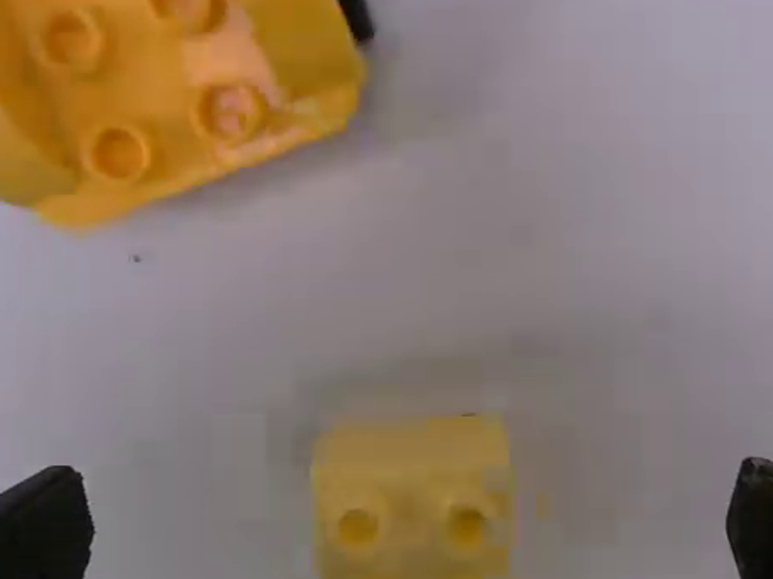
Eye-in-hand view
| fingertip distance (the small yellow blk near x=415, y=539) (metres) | 0.009 |
